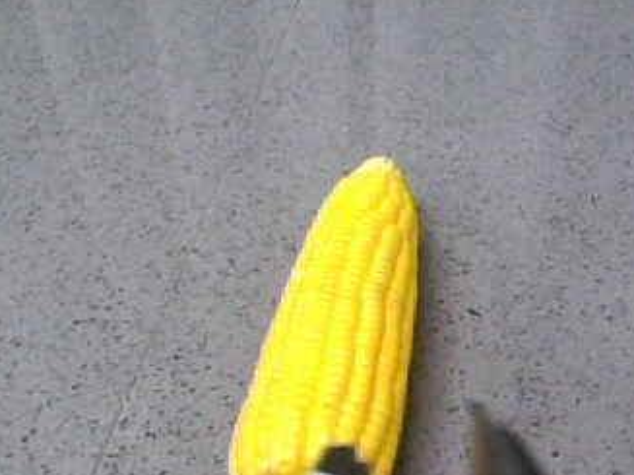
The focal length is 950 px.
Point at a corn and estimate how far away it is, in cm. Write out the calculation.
Location: (328, 382)
Opposite edges: (270, 328), (408, 359)
Size in the image = √((408 - 270)² + (359 - 328)²) = 141 px
Real size ≈ 4.7 cm
Depth = focal length · real size / size in the image = 950 · 4.7 / 141 = 31.7 cm
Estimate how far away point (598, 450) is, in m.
0.332
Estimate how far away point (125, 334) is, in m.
0.369
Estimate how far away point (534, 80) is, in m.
0.532
